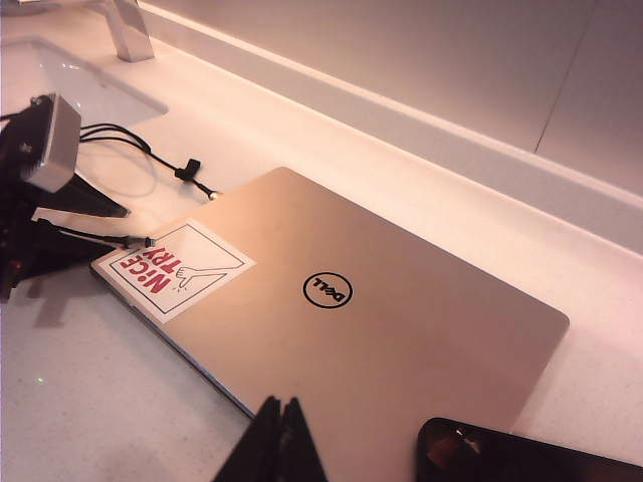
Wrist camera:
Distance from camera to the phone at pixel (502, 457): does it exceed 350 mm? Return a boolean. False
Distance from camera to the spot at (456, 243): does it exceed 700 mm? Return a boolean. False
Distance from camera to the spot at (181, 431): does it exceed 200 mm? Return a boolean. True
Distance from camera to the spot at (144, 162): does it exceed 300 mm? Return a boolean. True
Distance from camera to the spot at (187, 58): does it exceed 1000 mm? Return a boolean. False
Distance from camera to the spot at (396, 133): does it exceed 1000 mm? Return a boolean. False
